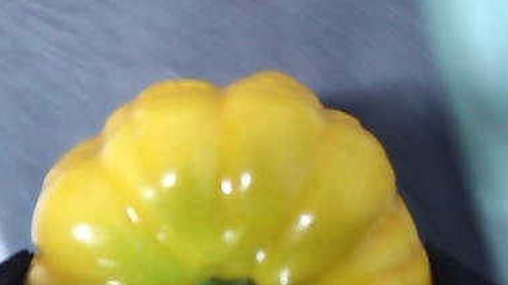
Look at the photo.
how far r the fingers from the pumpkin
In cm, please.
Around 3.2 cm.

